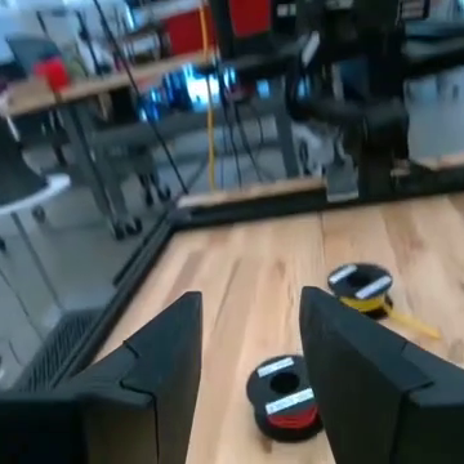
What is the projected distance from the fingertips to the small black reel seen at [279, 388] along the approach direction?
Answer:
about 189mm
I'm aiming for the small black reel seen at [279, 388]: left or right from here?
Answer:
right
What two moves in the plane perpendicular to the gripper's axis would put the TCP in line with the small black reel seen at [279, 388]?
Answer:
41mm right / 185mm down
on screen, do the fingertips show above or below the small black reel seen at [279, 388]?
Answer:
above
